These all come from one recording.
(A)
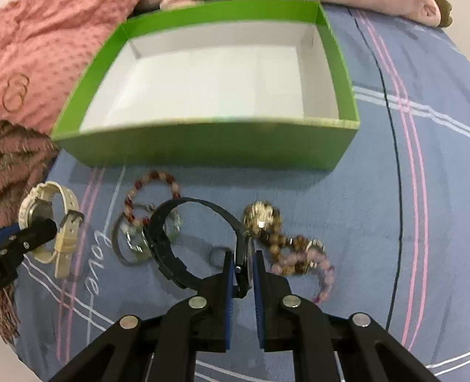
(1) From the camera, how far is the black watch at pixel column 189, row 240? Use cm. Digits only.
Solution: 19.3
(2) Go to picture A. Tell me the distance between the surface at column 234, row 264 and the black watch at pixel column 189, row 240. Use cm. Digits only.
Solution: 8.9
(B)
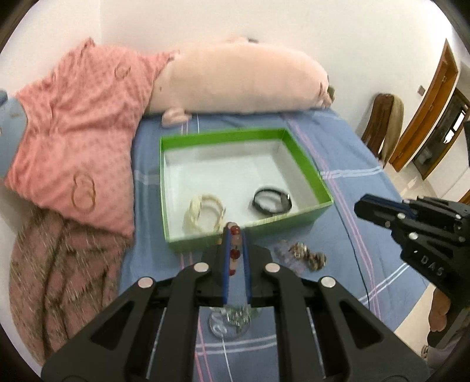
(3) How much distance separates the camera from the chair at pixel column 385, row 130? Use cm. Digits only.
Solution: 94.5
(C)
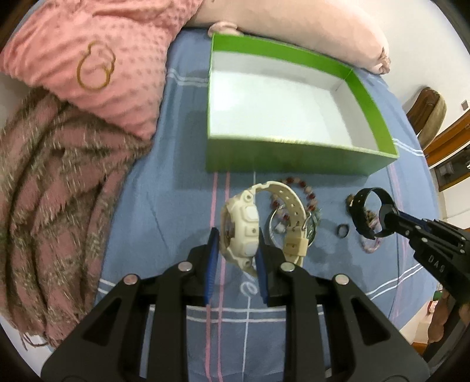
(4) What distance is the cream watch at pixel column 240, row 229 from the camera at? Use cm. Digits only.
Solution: 9.5
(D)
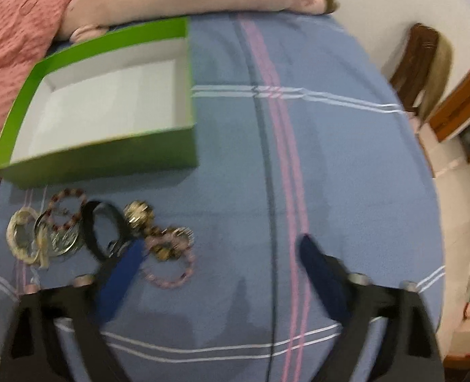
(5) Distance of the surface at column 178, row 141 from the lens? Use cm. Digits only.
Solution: 17.0
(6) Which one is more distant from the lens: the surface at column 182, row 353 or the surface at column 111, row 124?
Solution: surface at column 111, row 124
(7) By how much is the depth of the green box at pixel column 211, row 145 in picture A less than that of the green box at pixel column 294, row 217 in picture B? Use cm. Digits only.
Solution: 9.4
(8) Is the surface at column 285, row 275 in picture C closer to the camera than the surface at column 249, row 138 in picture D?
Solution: Yep
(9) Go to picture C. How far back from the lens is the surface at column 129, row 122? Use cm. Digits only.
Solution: 16.7
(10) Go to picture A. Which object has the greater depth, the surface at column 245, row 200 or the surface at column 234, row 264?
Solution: surface at column 245, row 200
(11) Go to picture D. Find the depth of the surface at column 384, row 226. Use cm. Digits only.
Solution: 22.2
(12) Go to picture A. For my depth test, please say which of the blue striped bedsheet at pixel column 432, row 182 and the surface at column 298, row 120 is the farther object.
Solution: blue striped bedsheet at pixel column 432, row 182
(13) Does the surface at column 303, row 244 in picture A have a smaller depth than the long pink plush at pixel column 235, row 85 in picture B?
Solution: Yep
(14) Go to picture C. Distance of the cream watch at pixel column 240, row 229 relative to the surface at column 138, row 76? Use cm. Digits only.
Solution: 19.3
